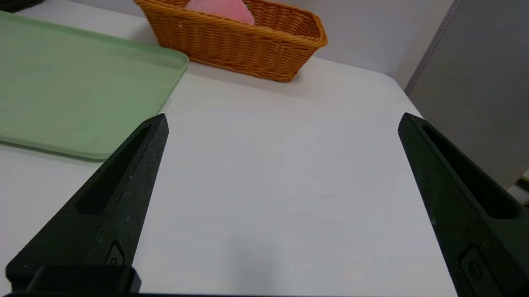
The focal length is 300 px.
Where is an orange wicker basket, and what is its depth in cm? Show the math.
Pixel: (265, 51)
Edge pixels: (142, 10), (315, 51)
Apparent span = √((315 - 142)² + (51 - 10)²) = 178 px
Real span ≈ 25.9 cm
Distance = focal length · real span / apparent span = 300 · 25.9 / 178 = 43.7 cm
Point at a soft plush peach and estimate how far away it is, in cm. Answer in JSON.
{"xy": [217, 2], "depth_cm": 47.2}
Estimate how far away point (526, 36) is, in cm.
63.8
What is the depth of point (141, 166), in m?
0.090
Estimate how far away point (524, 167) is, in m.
0.736
